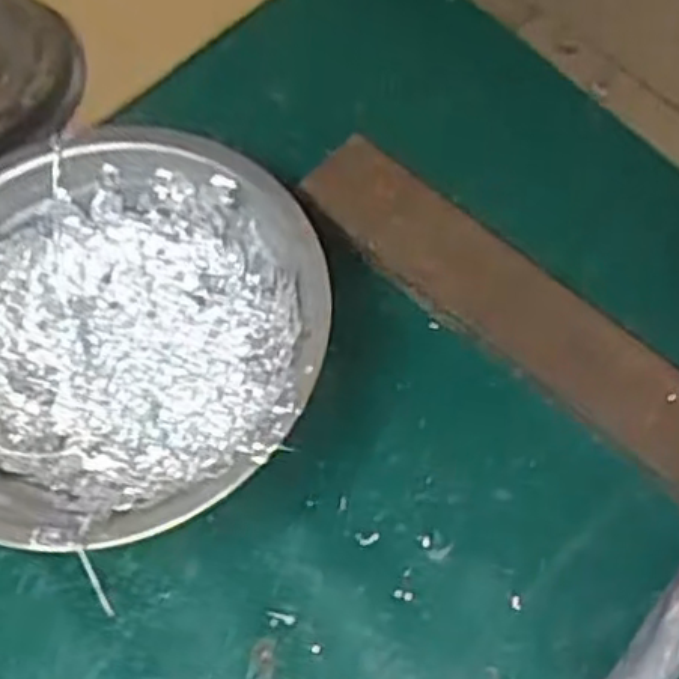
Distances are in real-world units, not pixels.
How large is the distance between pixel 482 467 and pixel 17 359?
148 millimetres

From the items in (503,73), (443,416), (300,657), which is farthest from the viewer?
(503,73)

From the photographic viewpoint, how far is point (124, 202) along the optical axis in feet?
1.01

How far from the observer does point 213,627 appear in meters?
0.27

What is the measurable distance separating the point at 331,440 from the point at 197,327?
5.5 cm

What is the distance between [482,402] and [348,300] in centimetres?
5.6

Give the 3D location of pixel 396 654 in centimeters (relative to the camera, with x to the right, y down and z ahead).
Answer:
(1.6, 9.0, 25.2)

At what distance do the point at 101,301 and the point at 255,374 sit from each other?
0.06 m

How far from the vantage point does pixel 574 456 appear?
0.27 m

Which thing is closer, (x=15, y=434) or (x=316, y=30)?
(x=15, y=434)

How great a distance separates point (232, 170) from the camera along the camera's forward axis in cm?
28.9

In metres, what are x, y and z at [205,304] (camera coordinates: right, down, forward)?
(-0.041, -0.009, 0.304)

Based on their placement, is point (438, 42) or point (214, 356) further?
point (438, 42)

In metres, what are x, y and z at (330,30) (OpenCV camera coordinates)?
(-0.001, -0.106, 0.345)

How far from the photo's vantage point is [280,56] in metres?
0.34

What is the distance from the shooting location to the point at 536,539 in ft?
0.86

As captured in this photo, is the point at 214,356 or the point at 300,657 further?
the point at 214,356

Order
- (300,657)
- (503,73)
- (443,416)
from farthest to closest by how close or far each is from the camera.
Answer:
(503,73) → (443,416) → (300,657)

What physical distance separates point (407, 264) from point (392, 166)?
0.04 meters

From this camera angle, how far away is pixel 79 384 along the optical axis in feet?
0.99

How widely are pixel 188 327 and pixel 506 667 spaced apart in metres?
0.14

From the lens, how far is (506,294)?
280mm

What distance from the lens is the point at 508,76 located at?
324mm
